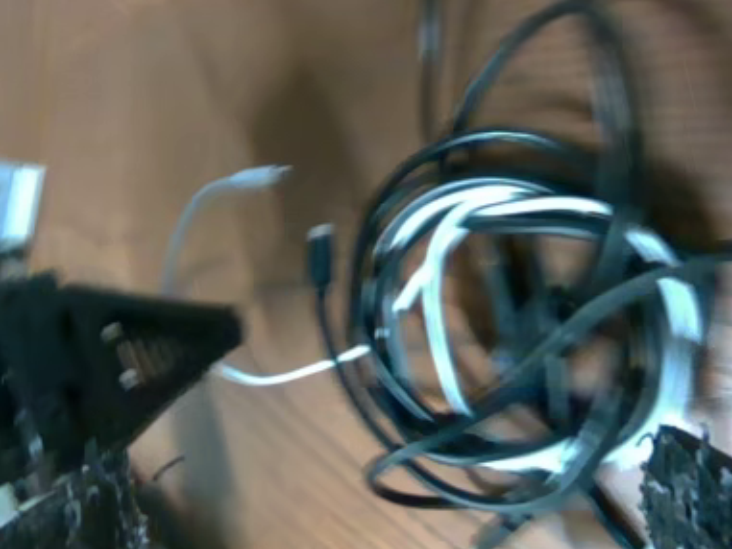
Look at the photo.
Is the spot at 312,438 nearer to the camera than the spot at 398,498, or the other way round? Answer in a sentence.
In this photo, of the spot at 398,498 and the spot at 312,438, the one closer to the camera is the spot at 398,498.

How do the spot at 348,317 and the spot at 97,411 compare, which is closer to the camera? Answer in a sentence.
Between the spot at 348,317 and the spot at 97,411, the one more in the foreground is the spot at 97,411.

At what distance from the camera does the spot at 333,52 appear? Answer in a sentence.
The camera sees the spot at 333,52 at a depth of 11.4 inches.

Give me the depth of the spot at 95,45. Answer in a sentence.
From the viewpoint of this photo, the spot at 95,45 is 24.3 inches away.

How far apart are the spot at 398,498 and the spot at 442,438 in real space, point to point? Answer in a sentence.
From the spot at 398,498 to the spot at 442,438 it is 2.4 inches.

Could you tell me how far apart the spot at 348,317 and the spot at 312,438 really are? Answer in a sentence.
Measured in 3D, the distance from the spot at 348,317 to the spot at 312,438 is 2.9 inches.

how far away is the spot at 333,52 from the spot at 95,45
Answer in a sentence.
The Euclidean distance from the spot at 95,45 to the spot at 333,52 measures 17.0 inches.

